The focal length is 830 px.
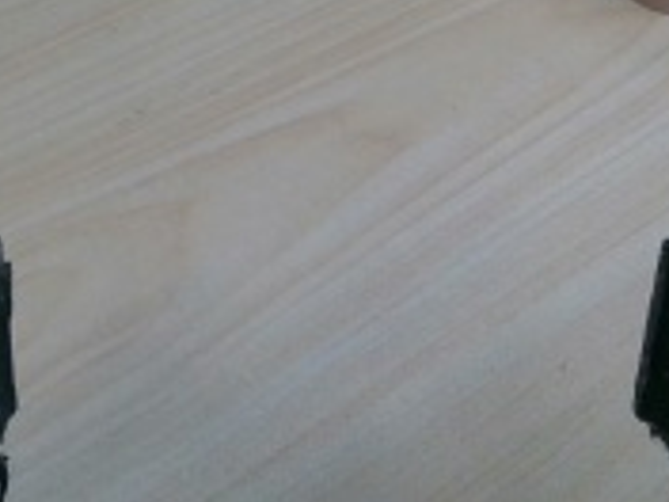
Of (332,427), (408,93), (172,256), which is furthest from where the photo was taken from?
(408,93)

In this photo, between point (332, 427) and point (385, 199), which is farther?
point (385, 199)

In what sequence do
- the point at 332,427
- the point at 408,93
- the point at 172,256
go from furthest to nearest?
1. the point at 408,93
2. the point at 172,256
3. the point at 332,427

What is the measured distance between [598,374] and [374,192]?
6.3 centimetres

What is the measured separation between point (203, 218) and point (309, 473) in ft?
0.21

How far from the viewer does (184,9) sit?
0.760 feet

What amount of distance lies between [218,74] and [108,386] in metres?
0.09

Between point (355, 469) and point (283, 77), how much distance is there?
0.10 meters

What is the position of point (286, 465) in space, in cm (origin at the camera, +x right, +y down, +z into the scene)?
(-1.0, 4.1, 16.0)

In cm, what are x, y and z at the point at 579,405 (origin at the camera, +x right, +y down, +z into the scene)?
(4.7, 3.0, 16.6)

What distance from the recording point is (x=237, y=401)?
0.17m

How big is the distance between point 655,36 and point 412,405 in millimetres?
123

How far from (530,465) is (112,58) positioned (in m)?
0.15

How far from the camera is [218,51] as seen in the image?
0.727 feet

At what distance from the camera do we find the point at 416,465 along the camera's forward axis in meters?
0.16

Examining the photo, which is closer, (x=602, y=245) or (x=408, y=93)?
(x=602, y=245)

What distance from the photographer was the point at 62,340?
0.572 ft

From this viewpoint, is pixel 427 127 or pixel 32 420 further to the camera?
pixel 427 127

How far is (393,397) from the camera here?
16.7cm

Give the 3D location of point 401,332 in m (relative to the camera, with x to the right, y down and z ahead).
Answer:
(0.013, 0.017, 0.175)

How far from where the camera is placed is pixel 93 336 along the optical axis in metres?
0.17

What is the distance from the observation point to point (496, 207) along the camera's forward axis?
19.2cm

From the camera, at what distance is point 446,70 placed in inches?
8.51
